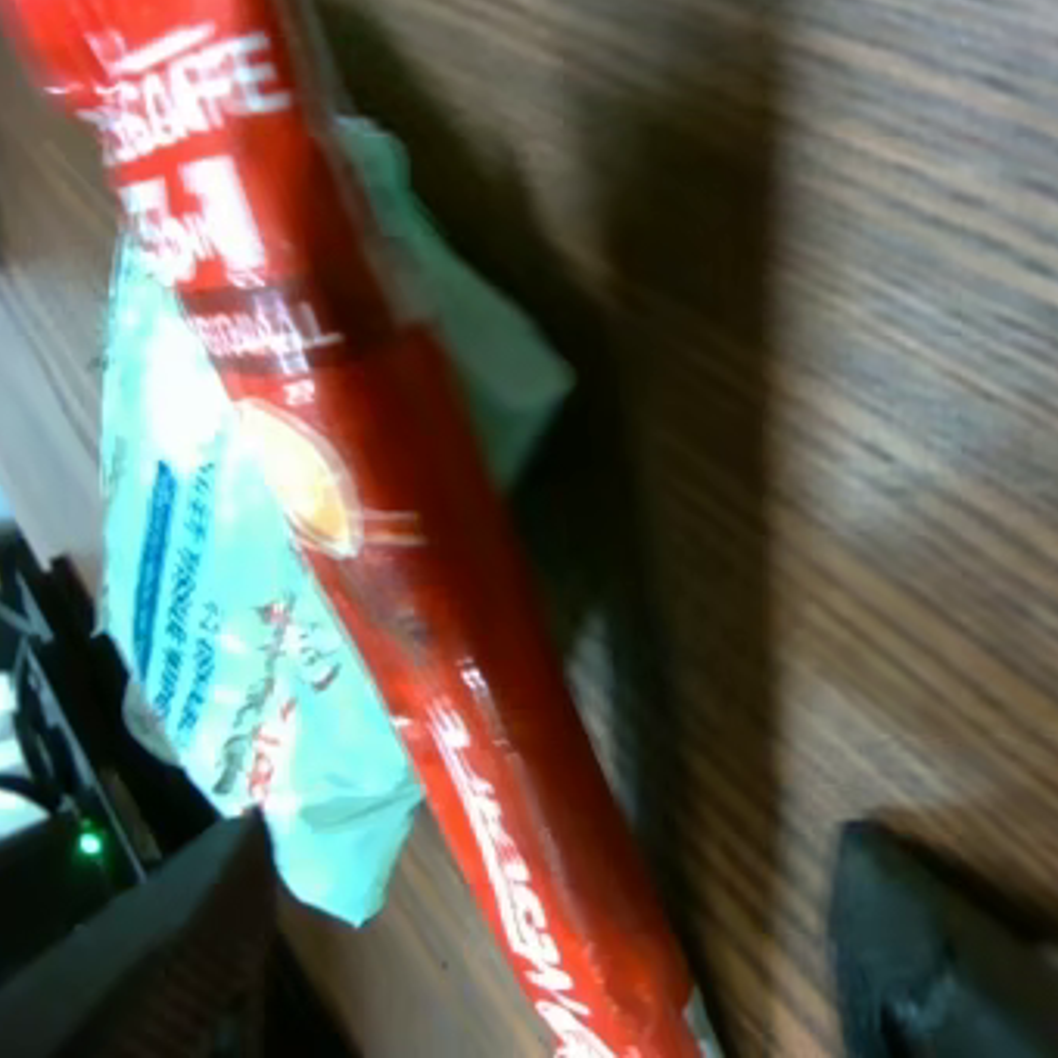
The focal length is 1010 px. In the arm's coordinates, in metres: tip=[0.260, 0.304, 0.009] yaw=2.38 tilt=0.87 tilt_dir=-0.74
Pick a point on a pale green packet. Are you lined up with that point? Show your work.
Pale green packet: at (256, 704)
Going straight down, the gripper lands at: (601, 833)
Gap right in the image ≈ -0.063 m
Gap up in the image ≈ -0.017 m (as if seen from straight overhead; perspective puts the point's pixel above the landing spot)
Image right, in the arm's axes = (cos(yaw), sin(yaw)) = (cos(2.38), sin(2.38)) = (-0.724, 0.690)
Image up, in the arm's axes = (-sin(yaw), cos(yaw)) = (-0.690, -0.724)
Move = gap right × image right + gap up × image up = -0.063 × (-0.724, 0.690) + (-0.017) × (-0.690, -0.724) = (0.057, -0.031) m
New position = tip + move = (0.260, 0.304) + (0.057, -0.031) = (0.317, 0.273) m
Length of the move = √(0.057² + (-0.031)²) = 0.065 m
Lined up (within 0.02 m)? 0.065 ≥ 0.02, so no
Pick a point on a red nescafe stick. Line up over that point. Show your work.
Red nescafe stick: at (144, 10)
Going straight down, the gripper lands at: (601, 833)
Gap right in the image ≈ -0.027 m
Gap up in the image ≈ 0.073 m
Image right, in the arm's axes = (cos(yaw), sin(yaw)) = (cos(2.38), sin(2.38)) = (-0.724, 0.690)
Image up, in the arm's axes = (-sin(yaw), cos(yaw)) = (-0.690, -0.724)
Move = gap right × image right + gap up × image up = -0.027 × (-0.724, 0.690) + 0.073 × (-0.690, -0.724) = (-0.031, -0.071) m
New position = tip + move = (0.260, 0.304) + (-0.031, -0.071) = (0.229, 0.233) m
Length of the move = √((-0.031)² + (-0.071)²) = 0.077 m
Lined up already (within 0.02 m)? 0.077 ≥ 0.02, so no
